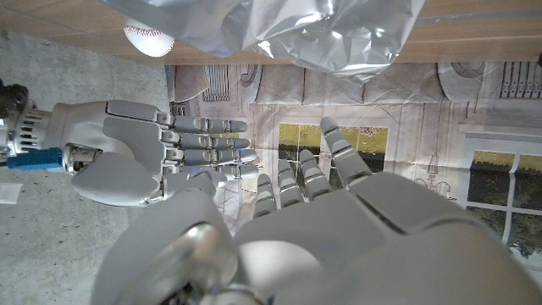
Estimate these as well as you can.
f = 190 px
The white ball located at (149, 38) sits 0.298 m from the camera.
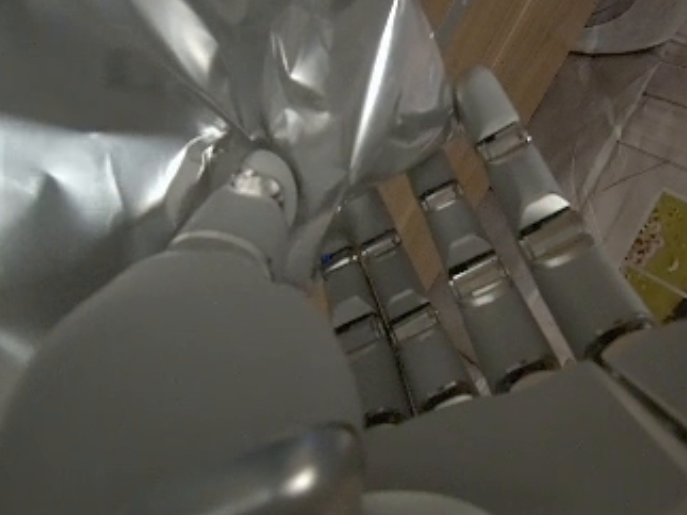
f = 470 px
The point at (647, 124) sits 0.466 m from the camera.
